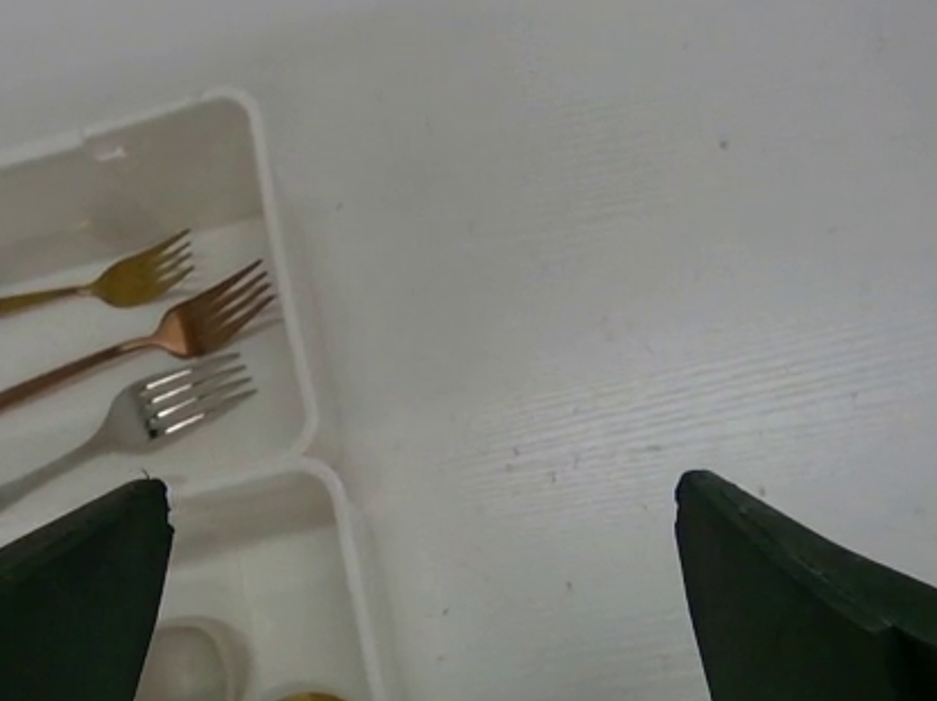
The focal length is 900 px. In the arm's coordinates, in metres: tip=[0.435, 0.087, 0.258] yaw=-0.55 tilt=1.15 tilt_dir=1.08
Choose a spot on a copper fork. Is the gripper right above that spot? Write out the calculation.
Copper fork: pixel (200, 326)
Spot straight below the gripper: (514, 574)
Offset right in the picture ~ -0.135 m
Offset up in the picture ~ 0.109 m
Picture right, in the arm's axes = (cos(yaw), sin(yaw)) = (cos(-0.55), sin(-0.55)) = (0.853, -0.523)
Picture up, in the arm's axes = (-sin(yaw), cos(yaw)) = (0.523, 0.853)
Move = offset right * picture right + offset up * picture up = -0.135 * (0.853, -0.523) + 0.109 * (0.523, 0.853) = (-0.058, 0.164) m
New position = tip + move = (0.435, 0.087) + (-0.058, 0.164) = (0.377, 0.251) m
Length of the move = sqrt((-0.058)**2 + 0.164**2) = 0.174 m
Lined up (within 0.02 m)? 0.174 >= 0.02, so no
